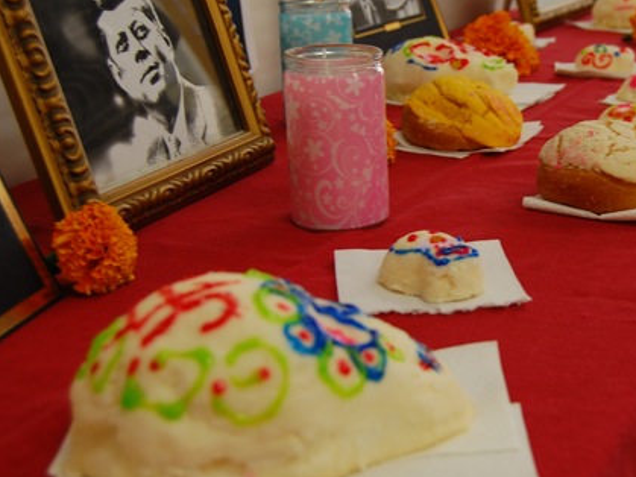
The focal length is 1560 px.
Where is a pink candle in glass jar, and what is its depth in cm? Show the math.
Position in the image: (336, 135)
Edges: (331, 44), (342, 228)
Size in the image = sqrt((342 - 331)**2 + (228 - 44)**2) = 184 px
True size ~ 12.9 cm
Distance from the camera = focal length * true size / size in the image = 1560 * 12.9 / 184 = 109.4 cm
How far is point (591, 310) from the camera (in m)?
0.961
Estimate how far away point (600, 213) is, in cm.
113.3
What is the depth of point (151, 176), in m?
1.111
